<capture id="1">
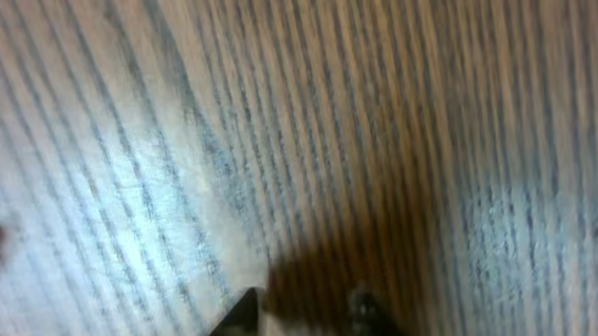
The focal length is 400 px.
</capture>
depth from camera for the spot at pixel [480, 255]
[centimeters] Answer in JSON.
{"estimate_cm": 9.1}
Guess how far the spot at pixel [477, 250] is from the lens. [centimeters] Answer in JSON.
{"estimate_cm": 9.1}
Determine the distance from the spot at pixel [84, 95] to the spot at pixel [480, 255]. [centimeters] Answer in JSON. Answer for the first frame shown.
{"estimate_cm": 10.2}
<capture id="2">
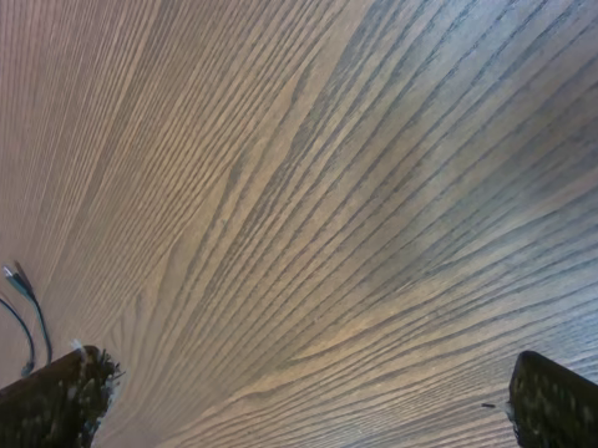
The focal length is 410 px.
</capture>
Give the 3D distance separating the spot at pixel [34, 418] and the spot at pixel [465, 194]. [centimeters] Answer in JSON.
{"estimate_cm": 17.3}
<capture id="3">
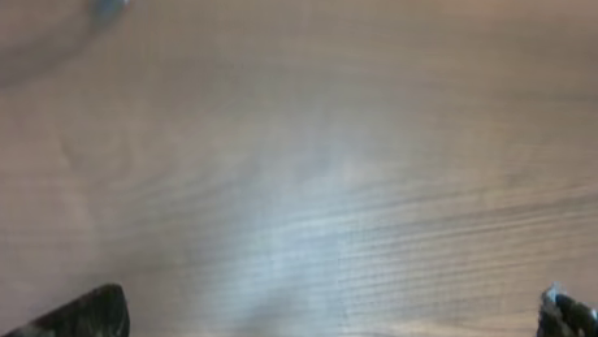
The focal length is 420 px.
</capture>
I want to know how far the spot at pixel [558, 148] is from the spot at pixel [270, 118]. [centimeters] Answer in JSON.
{"estimate_cm": 28.1}
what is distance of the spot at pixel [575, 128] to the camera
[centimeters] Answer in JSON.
{"estimate_cm": 40.2}
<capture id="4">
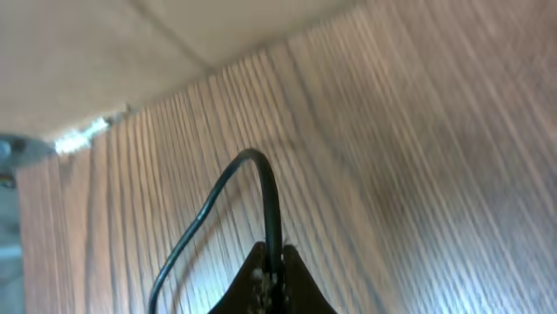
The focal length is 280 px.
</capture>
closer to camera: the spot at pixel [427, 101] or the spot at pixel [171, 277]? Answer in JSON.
{"estimate": "spot at pixel [427, 101]"}
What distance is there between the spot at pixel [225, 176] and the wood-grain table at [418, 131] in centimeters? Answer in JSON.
{"estimate_cm": 11.5}
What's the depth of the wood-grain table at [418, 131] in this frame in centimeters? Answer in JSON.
{"estimate_cm": 15.0}
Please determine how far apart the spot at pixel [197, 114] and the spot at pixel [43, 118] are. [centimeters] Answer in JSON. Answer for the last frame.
{"estimate_cm": 10.3}
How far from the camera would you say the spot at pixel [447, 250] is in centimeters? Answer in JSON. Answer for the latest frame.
{"estimate_cm": 13.8}
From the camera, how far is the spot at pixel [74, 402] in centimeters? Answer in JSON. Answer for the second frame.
{"estimate_cm": 8.0}
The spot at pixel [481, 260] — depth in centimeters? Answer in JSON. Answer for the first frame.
{"estimate_cm": 9.1}
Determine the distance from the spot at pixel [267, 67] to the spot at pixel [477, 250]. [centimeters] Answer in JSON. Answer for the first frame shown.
{"estimate_cm": 6.4}
